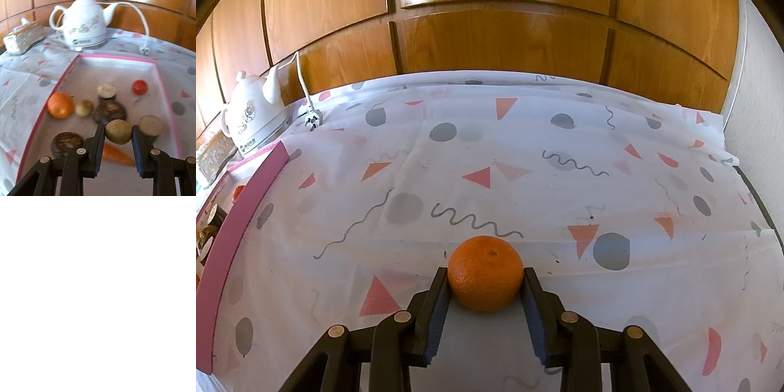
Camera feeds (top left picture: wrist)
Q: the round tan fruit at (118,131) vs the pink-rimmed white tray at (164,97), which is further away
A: I'd go with the pink-rimmed white tray.
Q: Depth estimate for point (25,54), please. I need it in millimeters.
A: Maybe 394 millimeters.
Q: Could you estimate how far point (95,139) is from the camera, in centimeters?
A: It's 9.2 centimeters away.
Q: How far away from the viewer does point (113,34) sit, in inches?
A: It's roughly 16.6 inches from the lens.
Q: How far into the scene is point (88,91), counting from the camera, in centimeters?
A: That's 22.9 centimeters.
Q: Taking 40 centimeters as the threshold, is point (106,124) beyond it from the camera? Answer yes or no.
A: No.
